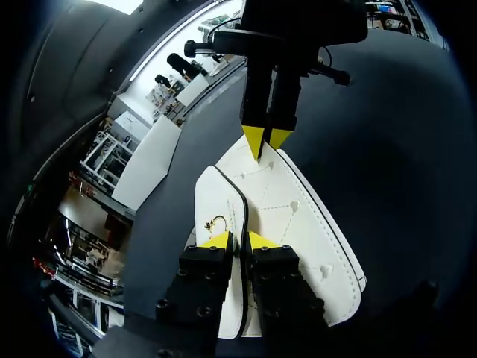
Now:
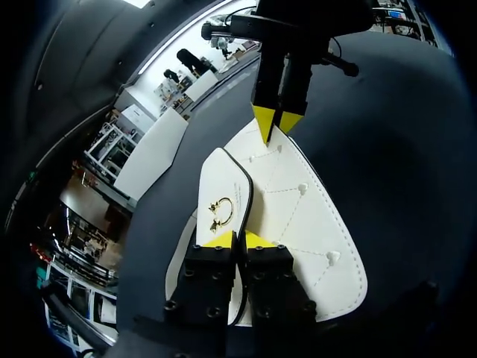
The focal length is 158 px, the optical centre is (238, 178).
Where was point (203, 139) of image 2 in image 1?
[197, 147]
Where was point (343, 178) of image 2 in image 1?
[335, 186]
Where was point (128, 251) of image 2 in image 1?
[131, 260]
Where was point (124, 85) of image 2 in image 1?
[116, 92]
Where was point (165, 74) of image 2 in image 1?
[156, 79]
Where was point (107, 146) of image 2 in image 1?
[102, 155]
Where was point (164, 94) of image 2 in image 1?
[156, 99]
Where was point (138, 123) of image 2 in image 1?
[131, 130]
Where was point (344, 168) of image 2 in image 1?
[335, 176]
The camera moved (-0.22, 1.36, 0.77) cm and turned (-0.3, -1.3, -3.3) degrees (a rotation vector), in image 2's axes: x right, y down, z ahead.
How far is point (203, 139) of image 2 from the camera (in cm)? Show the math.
Same point in image 1: (197, 147)
Lens distortion: small
With the camera's turn undone = (197, 147) rotated by (0.3, 1.3, 3.3) degrees = (203, 144)
Shift in y = 144 − 139 = 5 px, too small to triangulate
Depth by eye ≈ 47.2 cm
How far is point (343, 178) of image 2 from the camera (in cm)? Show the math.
Same point in image 1: (335, 186)
Lens distortion: too large to triangulate
Depth by eye ≈ 13.4 cm
